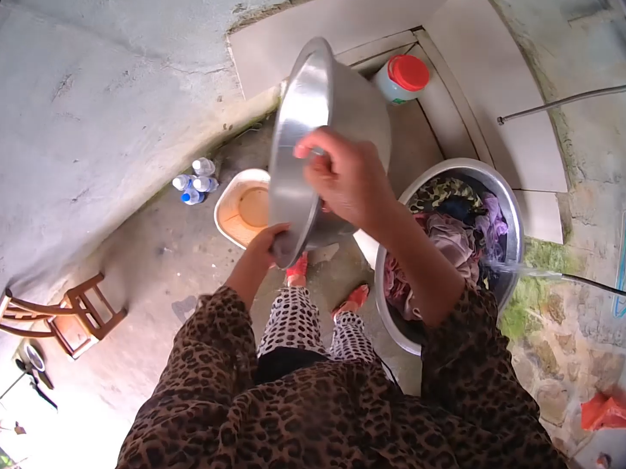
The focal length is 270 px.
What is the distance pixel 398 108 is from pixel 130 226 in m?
1.349

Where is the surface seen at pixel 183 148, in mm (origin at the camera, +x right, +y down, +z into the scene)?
(-464, -305, 831)

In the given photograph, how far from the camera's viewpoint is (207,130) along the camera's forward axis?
2.741ft

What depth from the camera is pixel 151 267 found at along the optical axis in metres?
1.146

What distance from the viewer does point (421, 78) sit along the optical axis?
2.522 feet

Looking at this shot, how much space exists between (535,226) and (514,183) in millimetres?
232

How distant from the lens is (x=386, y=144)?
356 mm

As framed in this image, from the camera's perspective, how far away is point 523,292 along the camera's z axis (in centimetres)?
108.7

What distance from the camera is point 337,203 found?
0.853 feet

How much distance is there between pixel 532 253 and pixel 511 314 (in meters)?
0.550

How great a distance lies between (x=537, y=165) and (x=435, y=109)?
48.8 centimetres

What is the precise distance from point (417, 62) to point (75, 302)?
1776 mm

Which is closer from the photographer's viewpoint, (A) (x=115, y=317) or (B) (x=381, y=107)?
(B) (x=381, y=107)

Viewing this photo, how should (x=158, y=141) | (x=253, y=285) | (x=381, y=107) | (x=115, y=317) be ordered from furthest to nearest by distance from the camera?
1. (x=115, y=317)
2. (x=158, y=141)
3. (x=253, y=285)
4. (x=381, y=107)

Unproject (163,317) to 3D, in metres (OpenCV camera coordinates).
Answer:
(-0.785, 0.450, 1.194)

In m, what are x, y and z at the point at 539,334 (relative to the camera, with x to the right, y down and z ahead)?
(1.342, 0.614, 1.051)

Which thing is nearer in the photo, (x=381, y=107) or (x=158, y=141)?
(x=381, y=107)

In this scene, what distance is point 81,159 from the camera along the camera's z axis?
1.341 feet

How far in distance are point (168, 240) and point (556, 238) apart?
1.764m

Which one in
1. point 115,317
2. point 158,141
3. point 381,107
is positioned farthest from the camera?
point 115,317

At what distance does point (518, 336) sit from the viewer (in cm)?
123.2

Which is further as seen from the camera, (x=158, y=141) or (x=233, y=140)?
(x=233, y=140)

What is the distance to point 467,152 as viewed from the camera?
0.936 meters
